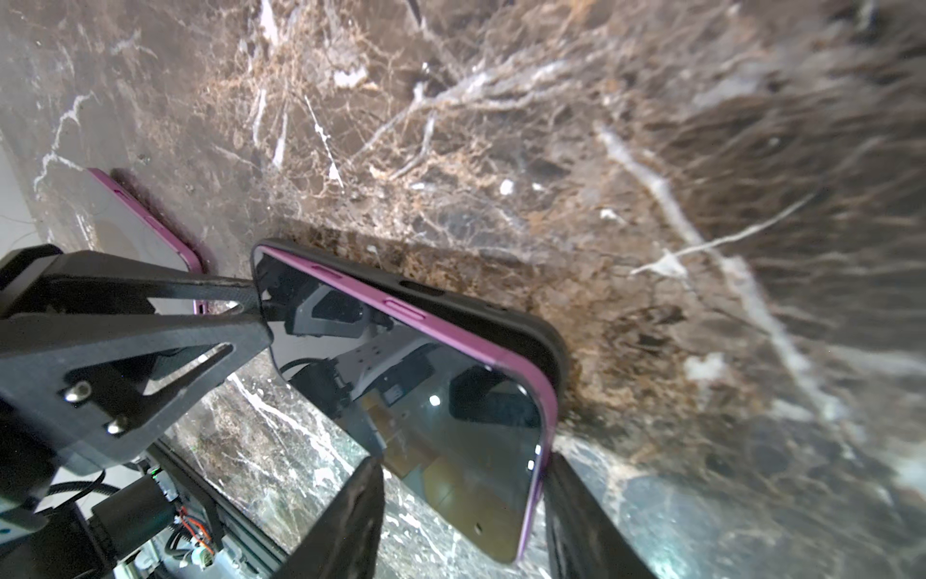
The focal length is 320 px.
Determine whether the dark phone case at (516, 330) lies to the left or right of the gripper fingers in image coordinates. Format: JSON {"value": "right"}
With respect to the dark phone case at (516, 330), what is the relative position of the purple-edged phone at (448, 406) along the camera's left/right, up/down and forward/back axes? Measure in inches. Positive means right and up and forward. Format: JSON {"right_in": -0.8, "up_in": -0.9, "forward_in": 0.2}
